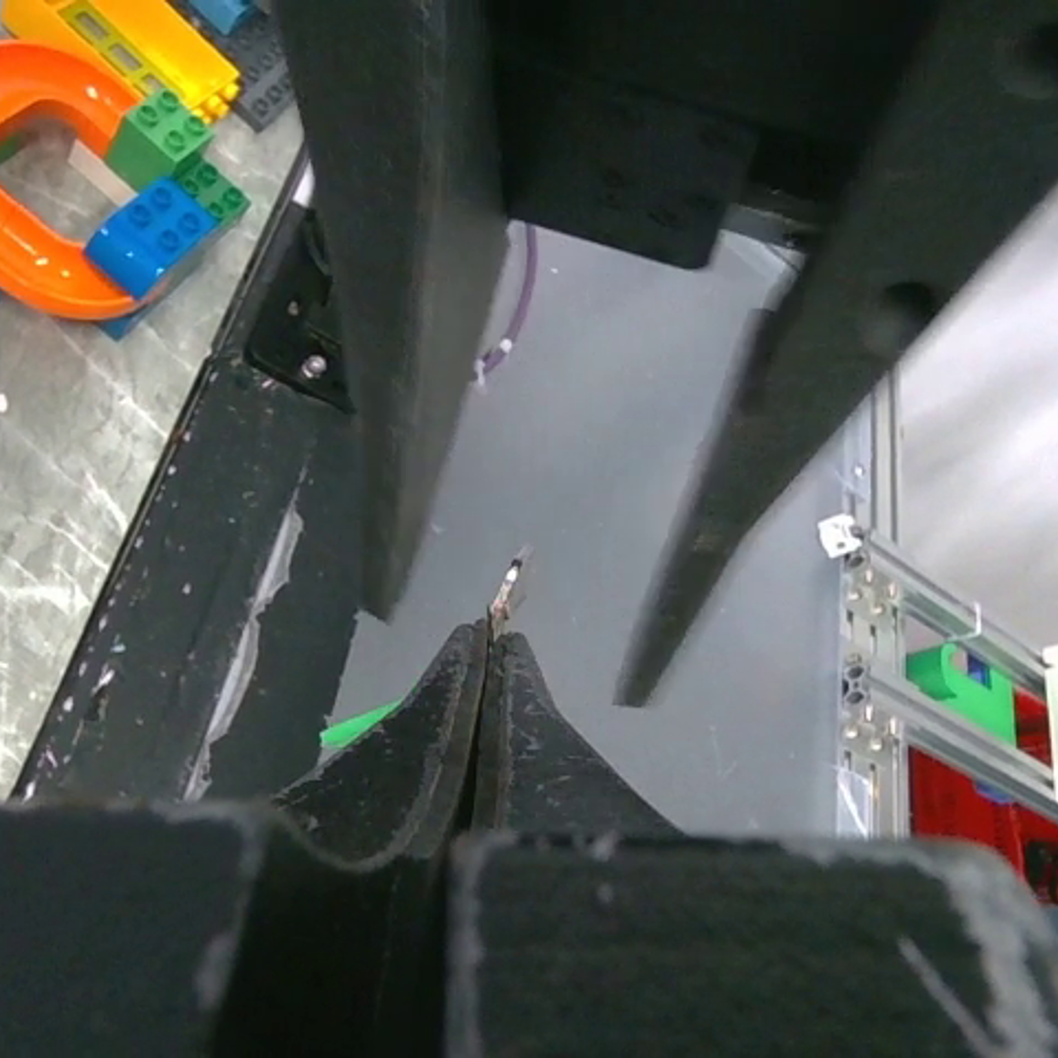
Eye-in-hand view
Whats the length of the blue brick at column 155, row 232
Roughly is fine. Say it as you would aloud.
fifty-five millimetres
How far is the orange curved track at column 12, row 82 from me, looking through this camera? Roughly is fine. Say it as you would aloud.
four hundred thirty-nine millimetres
